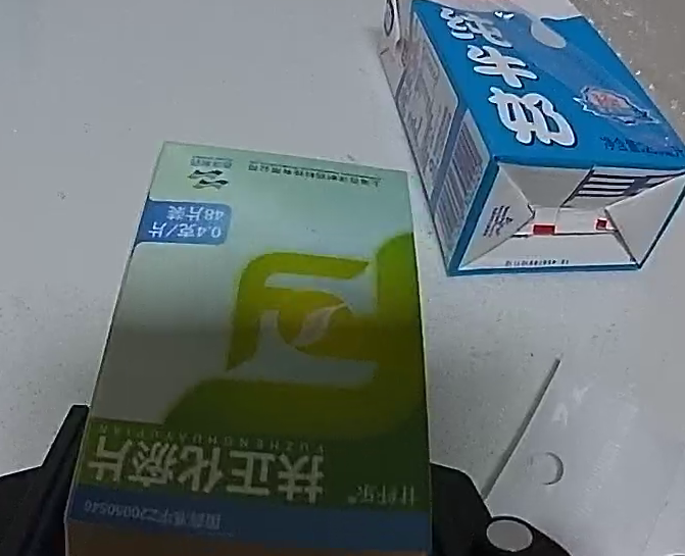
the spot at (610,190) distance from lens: 14.9cm.
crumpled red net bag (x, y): Not in view.
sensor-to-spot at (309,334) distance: 9.2cm.
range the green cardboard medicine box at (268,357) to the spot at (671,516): 11.0cm.
